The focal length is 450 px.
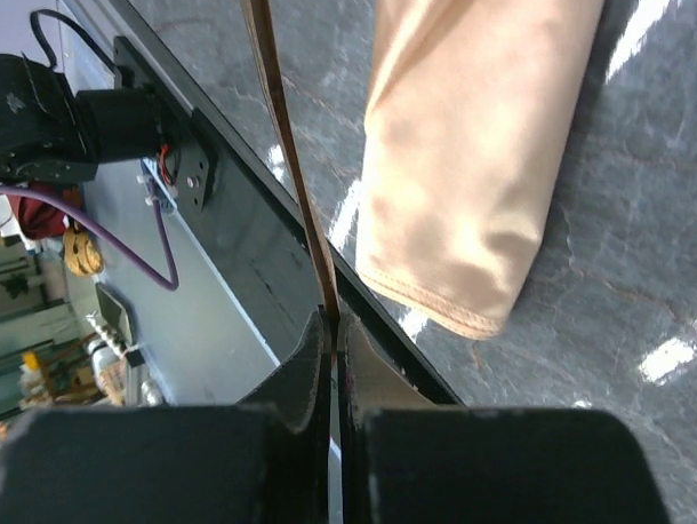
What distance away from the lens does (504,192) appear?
170mm

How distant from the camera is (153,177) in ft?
1.568

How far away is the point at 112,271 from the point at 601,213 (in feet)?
2.477

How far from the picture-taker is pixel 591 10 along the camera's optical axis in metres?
0.135

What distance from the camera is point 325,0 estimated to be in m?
0.230

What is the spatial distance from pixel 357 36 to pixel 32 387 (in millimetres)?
5779

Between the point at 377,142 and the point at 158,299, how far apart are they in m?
0.480

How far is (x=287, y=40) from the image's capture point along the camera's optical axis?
261 mm

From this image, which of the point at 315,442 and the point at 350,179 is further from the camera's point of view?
the point at 350,179

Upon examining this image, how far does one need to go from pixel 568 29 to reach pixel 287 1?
171mm

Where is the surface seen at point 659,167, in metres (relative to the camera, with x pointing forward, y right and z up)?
(0.145, 0.101, 0.031)

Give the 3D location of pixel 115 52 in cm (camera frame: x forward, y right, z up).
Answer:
(43.6, -23.1, 20.9)

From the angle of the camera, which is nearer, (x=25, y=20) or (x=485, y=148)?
(x=485, y=148)

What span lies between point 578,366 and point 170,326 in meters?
0.517

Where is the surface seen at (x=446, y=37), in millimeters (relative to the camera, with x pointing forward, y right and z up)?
(169, 37, 85)

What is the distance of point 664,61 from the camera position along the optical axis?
13.6cm

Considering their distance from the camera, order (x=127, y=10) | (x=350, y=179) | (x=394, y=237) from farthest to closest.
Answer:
(x=127, y=10) → (x=350, y=179) → (x=394, y=237)

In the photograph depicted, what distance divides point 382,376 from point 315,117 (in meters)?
0.203

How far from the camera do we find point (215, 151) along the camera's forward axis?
1.187 ft

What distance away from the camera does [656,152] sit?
0.144m

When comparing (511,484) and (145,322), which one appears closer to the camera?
(511,484)

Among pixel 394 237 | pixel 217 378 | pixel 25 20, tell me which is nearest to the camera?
pixel 394 237

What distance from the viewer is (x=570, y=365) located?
188mm
